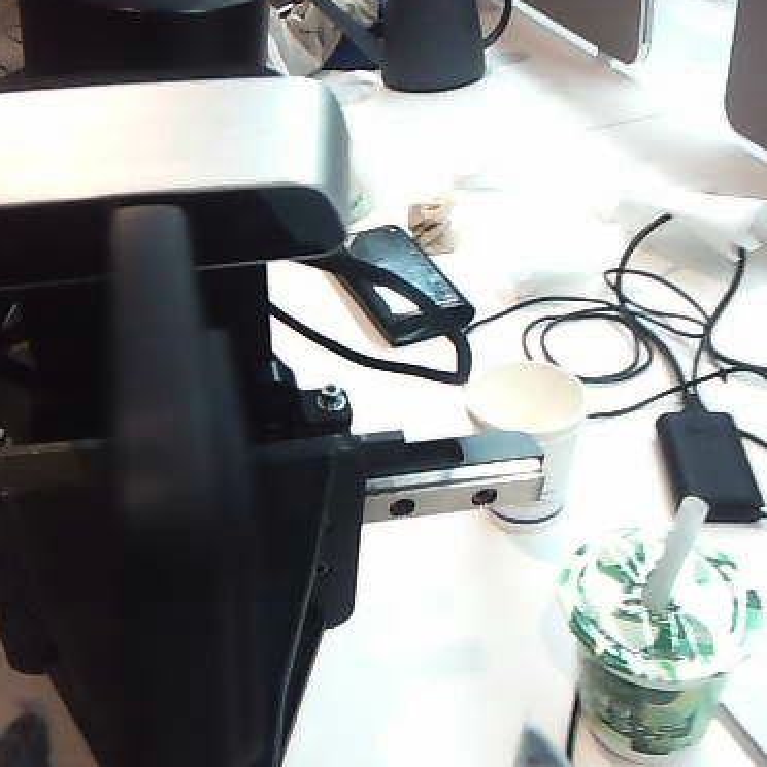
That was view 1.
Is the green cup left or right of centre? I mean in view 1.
Right.

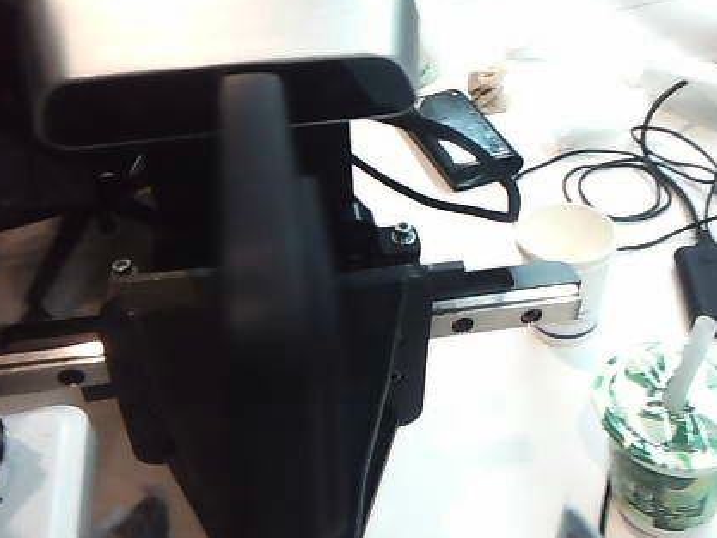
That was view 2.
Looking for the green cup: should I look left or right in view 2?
Right.

